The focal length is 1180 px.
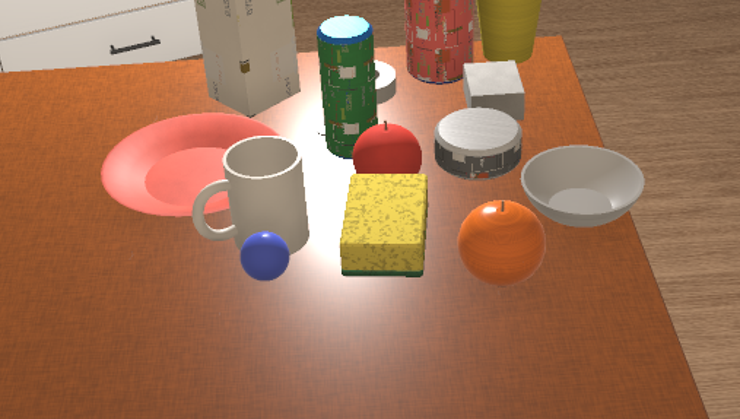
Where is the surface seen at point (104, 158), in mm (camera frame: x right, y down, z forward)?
(-268, -51, 1197)

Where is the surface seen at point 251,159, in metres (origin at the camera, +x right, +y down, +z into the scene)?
(-0.106, -0.044, 1.061)

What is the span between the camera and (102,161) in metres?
1.193

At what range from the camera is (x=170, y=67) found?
1.344 meters

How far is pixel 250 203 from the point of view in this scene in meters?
1.015

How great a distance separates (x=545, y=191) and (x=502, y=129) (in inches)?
3.23

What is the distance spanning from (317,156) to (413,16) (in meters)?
0.192

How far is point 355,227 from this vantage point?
1.022 m

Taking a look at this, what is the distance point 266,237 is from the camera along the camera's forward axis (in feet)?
3.296

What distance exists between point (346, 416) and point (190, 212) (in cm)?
28.9

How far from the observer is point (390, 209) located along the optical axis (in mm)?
1041

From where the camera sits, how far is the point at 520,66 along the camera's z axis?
1.309 meters

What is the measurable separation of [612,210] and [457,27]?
31.7cm

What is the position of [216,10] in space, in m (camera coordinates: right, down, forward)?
(-0.154, -0.199, 1.198)

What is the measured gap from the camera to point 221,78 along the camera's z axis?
4.102 ft

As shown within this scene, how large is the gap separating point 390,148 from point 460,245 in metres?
0.145

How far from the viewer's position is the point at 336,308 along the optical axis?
0.990 metres
